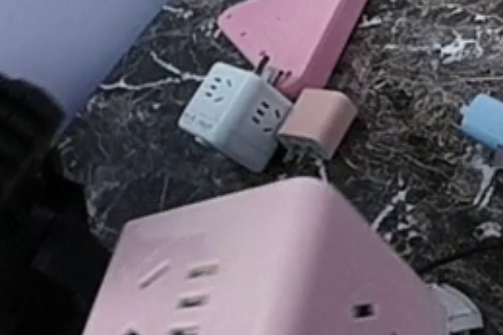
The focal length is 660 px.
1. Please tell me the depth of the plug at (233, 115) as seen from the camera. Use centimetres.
around 44.6 centimetres
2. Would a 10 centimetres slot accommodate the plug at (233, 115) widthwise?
yes
